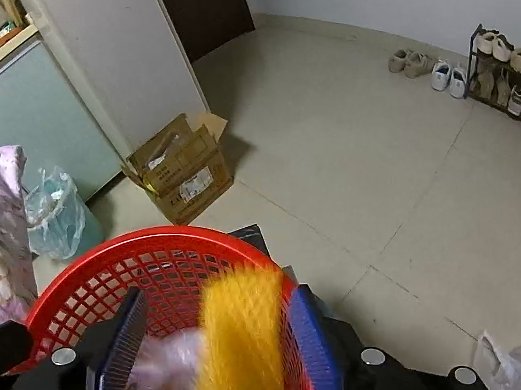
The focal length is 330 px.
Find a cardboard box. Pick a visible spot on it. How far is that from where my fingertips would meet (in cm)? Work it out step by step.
Where the fingertips would meet: pixel (221, 304), depth ≈ 12.9 cm
Cardboard box: pixel (181, 168), depth ≈ 100.9 cm
Forward = object depth − fingertip depth = 100.9 − 12.9 = 88.0 cm
Right of the fingertips ≈ -11.5 cm
Down from the fingertips ≈ -17.9 cm
Distance = √(forward² + right² + down²) = √(88.0² + (-11.5)² + (-17.9)²) = 90.5 cm
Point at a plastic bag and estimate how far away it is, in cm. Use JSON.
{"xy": [62, 228], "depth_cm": 103.0}
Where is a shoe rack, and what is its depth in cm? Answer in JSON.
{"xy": [481, 62], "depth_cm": 92.8}
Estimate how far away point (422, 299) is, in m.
0.718
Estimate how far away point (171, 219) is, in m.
1.096
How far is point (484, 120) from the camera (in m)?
0.964
